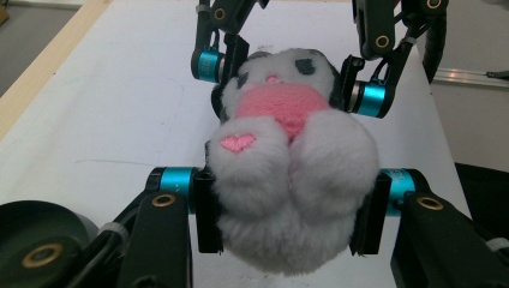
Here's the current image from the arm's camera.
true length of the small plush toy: 3 inches
